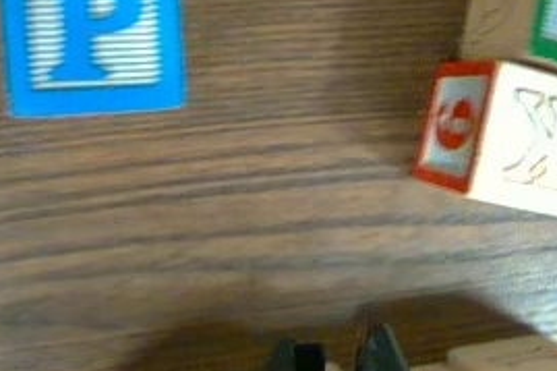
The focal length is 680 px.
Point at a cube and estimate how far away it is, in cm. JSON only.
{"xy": [516, 119], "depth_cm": 14.5}
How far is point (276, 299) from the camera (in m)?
0.164
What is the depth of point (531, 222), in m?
0.182
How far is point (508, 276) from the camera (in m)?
0.181
